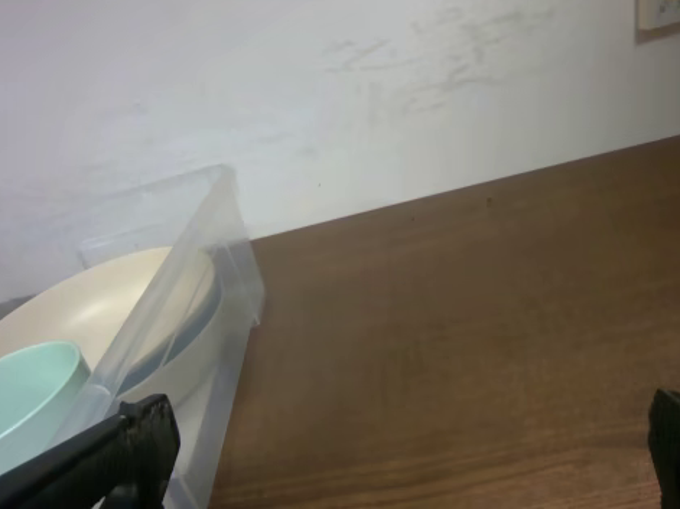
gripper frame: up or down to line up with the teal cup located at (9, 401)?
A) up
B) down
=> B
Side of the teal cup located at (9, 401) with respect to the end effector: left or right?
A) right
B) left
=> B
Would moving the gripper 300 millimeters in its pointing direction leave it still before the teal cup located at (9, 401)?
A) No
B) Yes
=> A
